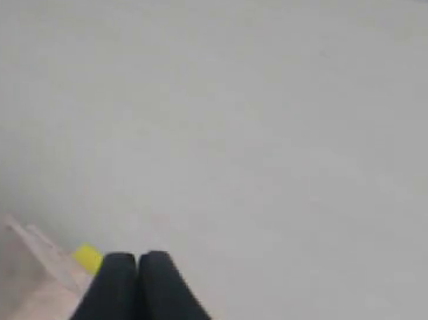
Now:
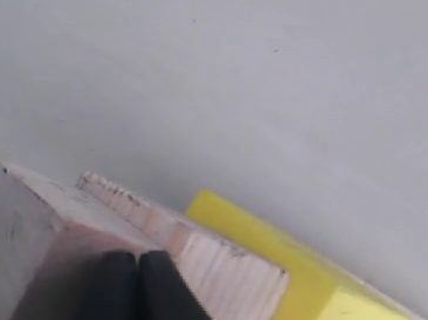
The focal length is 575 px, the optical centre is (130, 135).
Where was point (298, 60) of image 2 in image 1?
[143, 156]
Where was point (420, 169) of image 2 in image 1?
[218, 250]
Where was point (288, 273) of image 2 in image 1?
hidden
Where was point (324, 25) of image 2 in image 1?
[165, 133]
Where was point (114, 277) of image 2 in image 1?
on the gripper
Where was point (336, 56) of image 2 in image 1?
[171, 158]
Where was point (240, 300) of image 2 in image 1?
hidden
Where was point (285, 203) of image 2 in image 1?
hidden
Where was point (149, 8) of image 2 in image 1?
[26, 89]
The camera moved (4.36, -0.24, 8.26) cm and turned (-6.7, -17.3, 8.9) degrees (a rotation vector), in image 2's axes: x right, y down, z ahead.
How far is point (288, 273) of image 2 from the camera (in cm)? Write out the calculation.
In image 1: hidden, so can't triangulate
Depth by eye ≈ 16.7 cm
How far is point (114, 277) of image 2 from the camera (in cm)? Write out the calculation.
In image 1: it moves with the camera, so can't triangulate
Depth by eye ≈ 10.3 cm
